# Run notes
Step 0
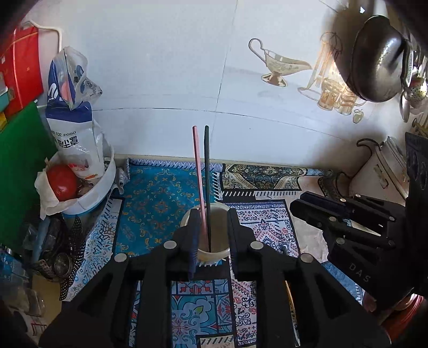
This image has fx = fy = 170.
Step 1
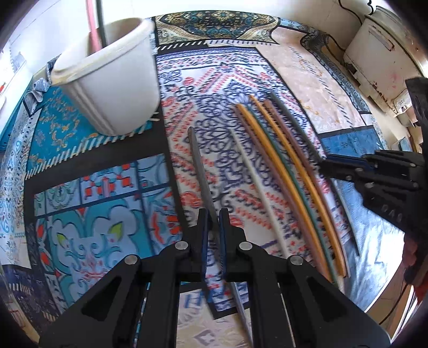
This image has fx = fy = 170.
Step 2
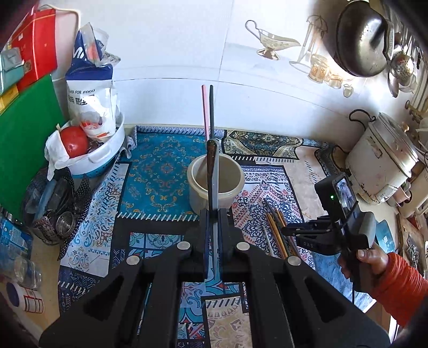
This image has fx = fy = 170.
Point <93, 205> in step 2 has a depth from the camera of 276 mm.
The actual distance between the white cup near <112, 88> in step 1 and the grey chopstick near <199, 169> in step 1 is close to 97 mm.
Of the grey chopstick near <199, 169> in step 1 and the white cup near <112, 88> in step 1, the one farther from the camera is the grey chopstick.
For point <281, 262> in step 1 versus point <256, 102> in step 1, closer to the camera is point <281, 262> in step 1.
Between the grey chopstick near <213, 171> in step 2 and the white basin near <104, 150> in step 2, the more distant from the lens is the white basin.
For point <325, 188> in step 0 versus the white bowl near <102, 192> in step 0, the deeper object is point <325, 188> in step 0.
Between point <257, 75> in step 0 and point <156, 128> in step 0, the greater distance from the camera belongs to point <156, 128> in step 0.
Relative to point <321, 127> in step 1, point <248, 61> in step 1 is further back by 29 mm.
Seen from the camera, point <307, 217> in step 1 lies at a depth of 132 mm.
